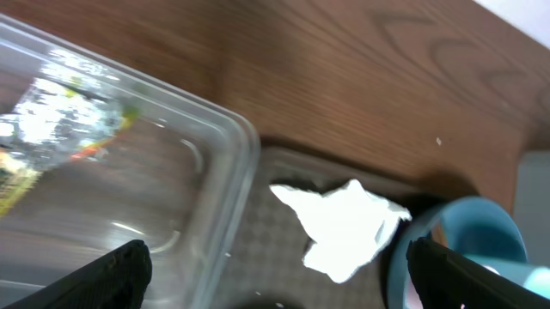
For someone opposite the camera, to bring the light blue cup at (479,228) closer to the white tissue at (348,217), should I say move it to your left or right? right
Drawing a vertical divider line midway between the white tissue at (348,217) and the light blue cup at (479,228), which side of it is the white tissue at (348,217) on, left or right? left
